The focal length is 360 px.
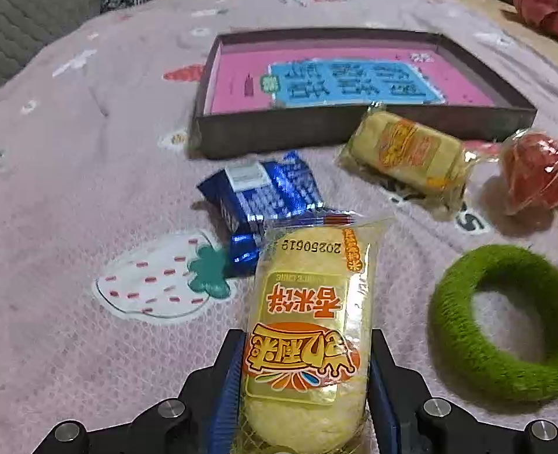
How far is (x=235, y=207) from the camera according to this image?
0.611 ft

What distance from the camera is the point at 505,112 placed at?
0.260 metres

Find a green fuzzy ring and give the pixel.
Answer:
(509, 331)

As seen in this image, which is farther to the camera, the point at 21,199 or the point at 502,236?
the point at 21,199

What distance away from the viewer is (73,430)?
0.064m

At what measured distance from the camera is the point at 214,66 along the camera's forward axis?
1.199ft

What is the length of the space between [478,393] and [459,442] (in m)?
0.074

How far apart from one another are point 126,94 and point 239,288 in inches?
11.80

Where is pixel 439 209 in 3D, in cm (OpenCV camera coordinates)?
(9.9, -1.1, 20.7)

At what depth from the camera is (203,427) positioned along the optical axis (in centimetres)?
7.2

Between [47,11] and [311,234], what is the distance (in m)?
1.015

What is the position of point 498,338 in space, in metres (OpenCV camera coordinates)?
(0.098, 0.049, 0.134)

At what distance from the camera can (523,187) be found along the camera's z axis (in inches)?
6.96

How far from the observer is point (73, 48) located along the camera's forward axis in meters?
0.530

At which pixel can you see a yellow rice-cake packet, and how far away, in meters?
(307, 337), 0.103 meters

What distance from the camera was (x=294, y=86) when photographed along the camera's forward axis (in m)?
0.345

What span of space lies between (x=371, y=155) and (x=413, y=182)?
3.5 centimetres

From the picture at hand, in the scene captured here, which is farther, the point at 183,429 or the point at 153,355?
the point at 153,355

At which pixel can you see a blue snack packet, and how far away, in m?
(264, 196), 0.190 m

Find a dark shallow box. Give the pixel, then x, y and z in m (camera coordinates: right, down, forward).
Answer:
(348, 89), at (0.067, -0.136, 0.334)

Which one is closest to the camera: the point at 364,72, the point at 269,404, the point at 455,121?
the point at 269,404
